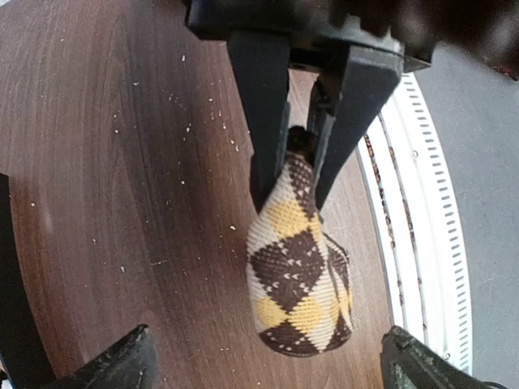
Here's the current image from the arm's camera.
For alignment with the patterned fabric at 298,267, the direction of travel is right.
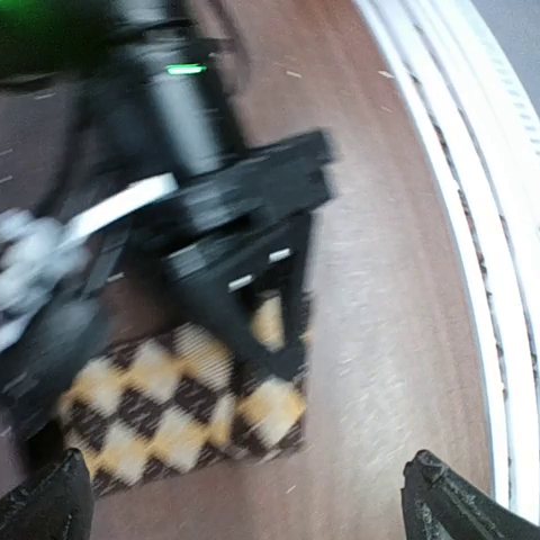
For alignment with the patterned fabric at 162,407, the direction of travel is left.
